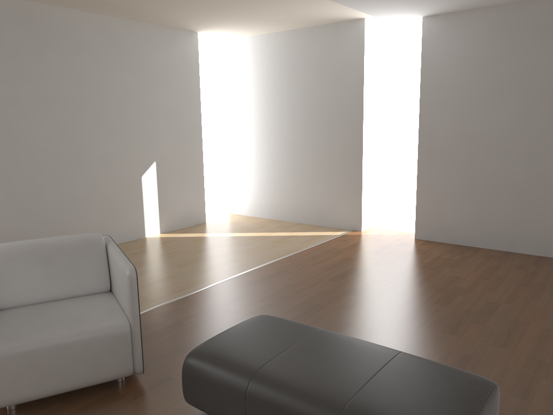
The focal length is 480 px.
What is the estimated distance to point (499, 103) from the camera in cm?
493

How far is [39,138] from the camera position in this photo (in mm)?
4835

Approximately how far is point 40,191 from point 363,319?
351 centimetres

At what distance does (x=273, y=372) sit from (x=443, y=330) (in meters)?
1.62

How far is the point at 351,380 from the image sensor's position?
77.6 inches

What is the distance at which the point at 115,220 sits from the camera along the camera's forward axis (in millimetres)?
5636

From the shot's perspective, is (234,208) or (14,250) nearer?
(14,250)

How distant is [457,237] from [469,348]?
104 inches

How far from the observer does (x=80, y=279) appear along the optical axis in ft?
9.59

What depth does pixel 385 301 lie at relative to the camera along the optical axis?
3749mm

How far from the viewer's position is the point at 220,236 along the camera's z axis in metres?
6.00

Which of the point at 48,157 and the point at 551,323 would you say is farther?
the point at 48,157

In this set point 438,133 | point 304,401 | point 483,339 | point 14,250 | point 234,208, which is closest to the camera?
point 304,401

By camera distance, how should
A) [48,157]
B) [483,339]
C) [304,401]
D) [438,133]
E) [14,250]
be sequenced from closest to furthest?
[304,401], [14,250], [483,339], [48,157], [438,133]

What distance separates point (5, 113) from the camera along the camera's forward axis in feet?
15.0

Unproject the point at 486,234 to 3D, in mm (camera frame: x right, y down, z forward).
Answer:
(2287, 297, 5207)

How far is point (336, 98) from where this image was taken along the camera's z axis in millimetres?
6061

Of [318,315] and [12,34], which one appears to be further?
[12,34]

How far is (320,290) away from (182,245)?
7.14 ft

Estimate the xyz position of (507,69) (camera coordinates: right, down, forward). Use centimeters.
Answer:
(233, -140, 484)

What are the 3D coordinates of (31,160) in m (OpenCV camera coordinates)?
(-2.45, -0.47, 4.80)

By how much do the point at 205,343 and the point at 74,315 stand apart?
0.80 meters

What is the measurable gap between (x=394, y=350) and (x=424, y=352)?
2.64ft
